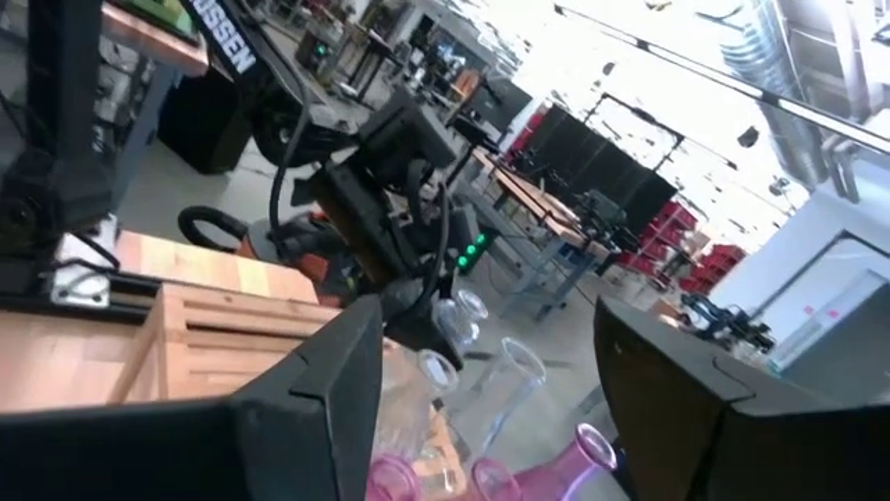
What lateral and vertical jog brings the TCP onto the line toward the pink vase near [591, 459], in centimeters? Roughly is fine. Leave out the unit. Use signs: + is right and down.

9, 19

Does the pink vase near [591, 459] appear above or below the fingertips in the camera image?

below

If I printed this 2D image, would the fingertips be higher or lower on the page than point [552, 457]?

higher

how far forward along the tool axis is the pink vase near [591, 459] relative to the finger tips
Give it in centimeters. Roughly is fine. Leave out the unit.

14

